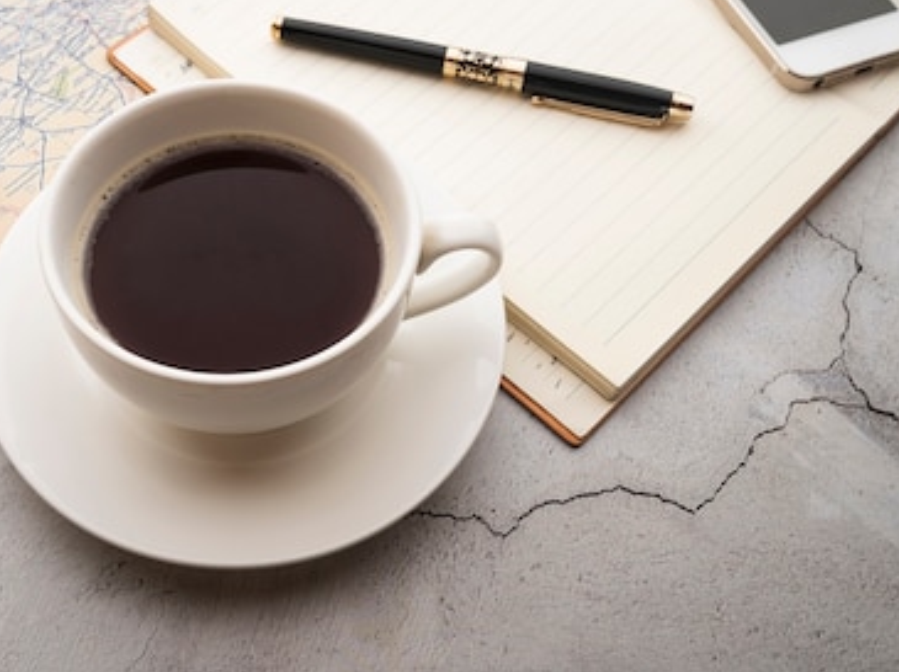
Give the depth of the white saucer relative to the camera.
439 mm.

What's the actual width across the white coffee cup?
120 mm.

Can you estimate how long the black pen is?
137 mm.

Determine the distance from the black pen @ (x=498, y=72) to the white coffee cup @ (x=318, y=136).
103 mm.

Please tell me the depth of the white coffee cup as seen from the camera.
449 mm.

